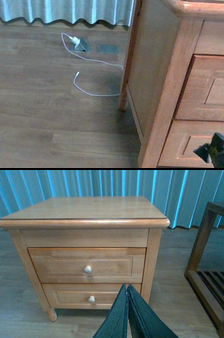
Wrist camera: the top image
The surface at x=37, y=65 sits 1.26 metres from the camera.
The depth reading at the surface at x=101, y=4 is 1.74 metres.
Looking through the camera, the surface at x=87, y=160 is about 0.78 metres away.
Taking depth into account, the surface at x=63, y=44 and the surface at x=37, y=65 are 0.29 metres apart.
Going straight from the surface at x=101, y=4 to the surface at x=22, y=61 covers 0.74 metres.
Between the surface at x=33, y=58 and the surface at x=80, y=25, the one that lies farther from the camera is the surface at x=80, y=25.
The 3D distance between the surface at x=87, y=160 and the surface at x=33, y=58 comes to 0.73 metres.
